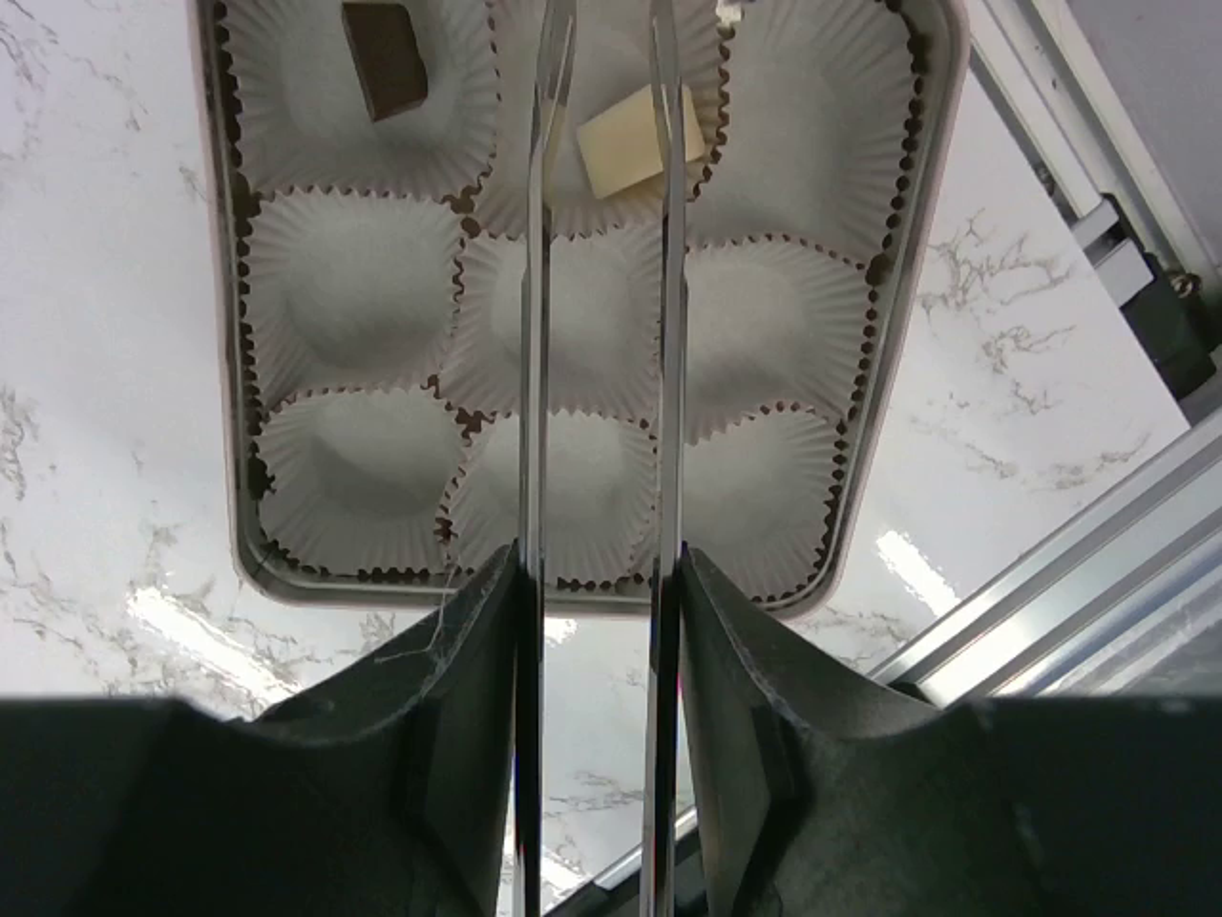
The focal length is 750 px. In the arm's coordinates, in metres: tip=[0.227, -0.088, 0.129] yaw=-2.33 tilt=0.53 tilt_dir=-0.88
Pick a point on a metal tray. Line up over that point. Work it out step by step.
Metal tray: at (951, 46)
Going straight down, the gripper lands at: (578, 424)
Gap right in the picture ≈ 0.094 m
Gap up in the picture ≈ 0.104 m
Picture right, in the arm's axes = (cos(yaw), sin(yaw)) = (cos(-2.33), sin(-2.33)) = (-0.688, -0.725)
Picture up, in the arm's axes = (-sin(yaw), cos(yaw)) = (0.725, -0.688)
Move = gap right × picture right + gap up × picture up = 0.094 × (-0.688, -0.725) + 0.104 × (0.725, -0.688) = (0.011, -0.140) m
New position = tip + move = (0.227, -0.088) + (0.011, -0.140) = (0.238, -0.228) m
Distance to move = √(0.011² + (-0.140)²) = 0.140 m
Lined up before moving (within 0.02 m)? 0.140 ≥ 0.02, so no
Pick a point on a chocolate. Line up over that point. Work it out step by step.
Chocolate: at (379, 29)
Going straight down, the gripper lands at: (578, 424)
Gap right in the picture ≈ -0.050 m
Gap up in the picture ≈ 0.111 m
Picture right, in the arm's axes = (cos(yaw), sin(yaw)) = (cos(-2.33), sin(-2.33)) = (-0.688, -0.725)
Picture up, in the arm's axes = (-sin(yaw), cos(yaw)) = (0.725, -0.688)
Move = gap right × picture right + gap up × picture up = -0.050 × (-0.688, -0.725) + 0.111 × (0.725, -0.688) = (0.115, -0.040) m
New position = tip + move = (0.227, -0.088) + (0.115, -0.040) = (0.342, -0.128) m
Distance to move = √(0.115² + (-0.040)²) = 0.122 m
Lined up before moving (within 0.02 m)? 0.122 ≥ 0.02, so no
